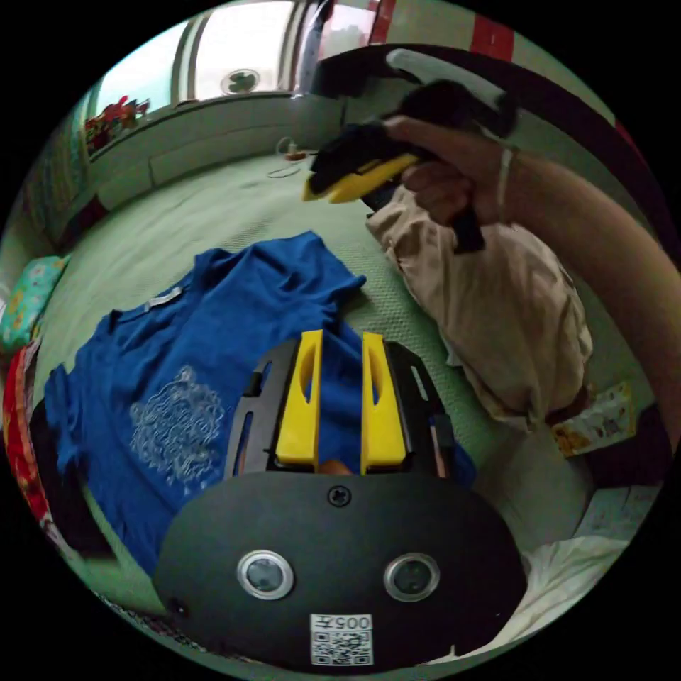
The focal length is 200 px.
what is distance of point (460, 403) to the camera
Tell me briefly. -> It's 0.27 metres away.
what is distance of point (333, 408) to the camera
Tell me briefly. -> It's 0.25 metres away.
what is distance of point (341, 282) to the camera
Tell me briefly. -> It's 0.35 metres away.
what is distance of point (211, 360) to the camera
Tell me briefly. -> It's 0.25 metres away.
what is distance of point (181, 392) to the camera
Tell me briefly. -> It's 0.22 metres away.
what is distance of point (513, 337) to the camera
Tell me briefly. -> It's 0.18 metres away.
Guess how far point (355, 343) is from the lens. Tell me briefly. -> Close to 0.29 metres.
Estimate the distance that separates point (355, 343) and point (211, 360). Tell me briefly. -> Looks like 0.22 metres.
